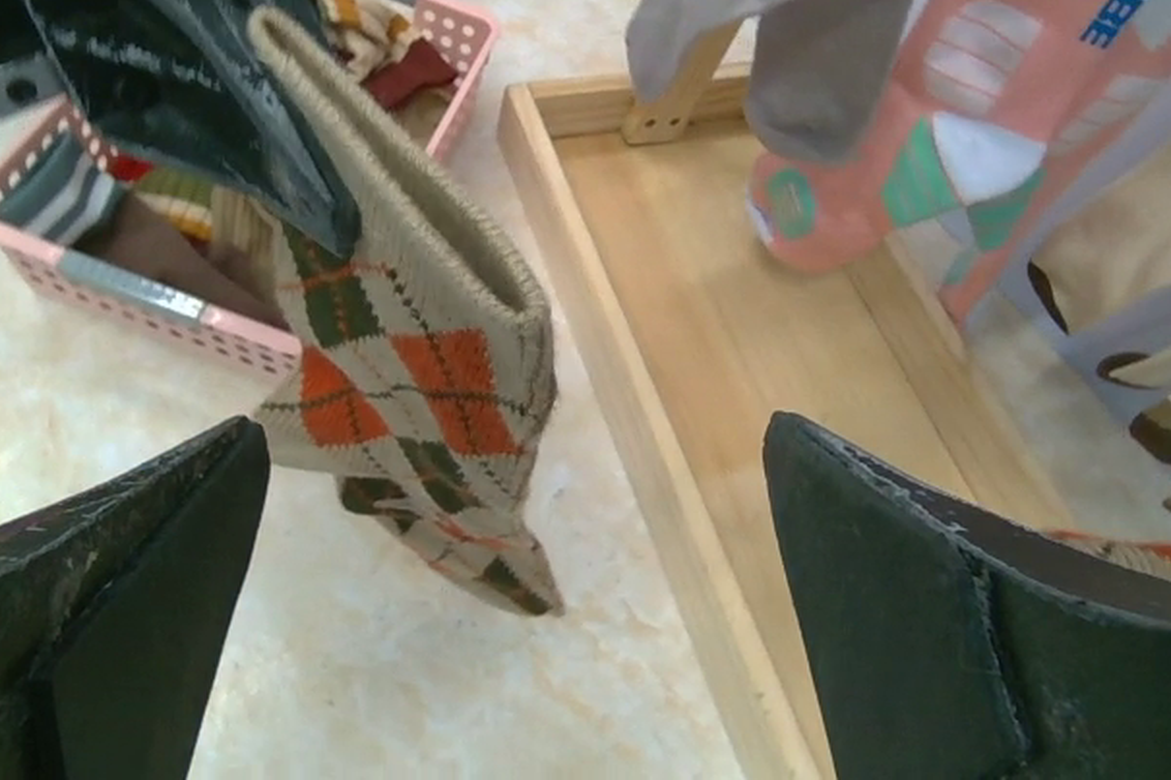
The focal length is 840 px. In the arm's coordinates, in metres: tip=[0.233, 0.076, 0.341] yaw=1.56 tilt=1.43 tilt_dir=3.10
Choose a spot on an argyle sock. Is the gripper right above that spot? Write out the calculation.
Argyle sock: at (413, 407)
Where the gripper would land: (514, 436)
Gap right in the picture ≈ -0.017 m
Gap up in the picture ≈ 0.016 m
Picture right, in the arm's axes = (cos(yaw), sin(yaw)) = (cos(1.56), sin(1.56)) = (0.011, 1.000)
Picture up, in the arm's axes = (-sin(yaw), cos(yaw)) = (-1.000, 0.011)
Move = gap right × picture right + gap up × picture up = -0.017 × (0.011, 1.000) + 0.016 × (-1.000, 0.011) = (-0.016, -0.017) m
Target = tip + move = (0.233, 0.076) + (-0.016, -0.017) = (0.217, 0.059) m
Distance to move = √((-0.016)² + (-0.017)²) = 0.023 m
Lined up (within 0.02 m)? 0.023 ≥ 0.02, so no
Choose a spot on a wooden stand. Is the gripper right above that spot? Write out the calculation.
Wooden stand: at (726, 339)
Where the gripper would land: (514, 436)
Gap right in the picture ≈ 0.205 m
Gap up in the picture ≈ 0.230 m
Picture right, in the arm's axes = (cos(yaw), sin(yaw)) = (cos(1.56), sin(1.56)) = (0.011, 1.000)
Picture up, in the arm's axes = (-sin(yaw), cos(yaw)) = (-1.000, 0.011)
Move = gap right × picture right + gap up × picture up = 0.205 × (0.011, 1.000) + 0.230 × (-1.000, 0.011) = (-0.228, 0.208) m
Target = tip + move = (0.233, 0.076) + (-0.228, 0.208) = (0.005, 0.284) m
Distance to move = √((-0.228)² + 0.208²) = 0.309 m
Lined up (within 0.02 m)? 0.309 ≥ 0.02, so no
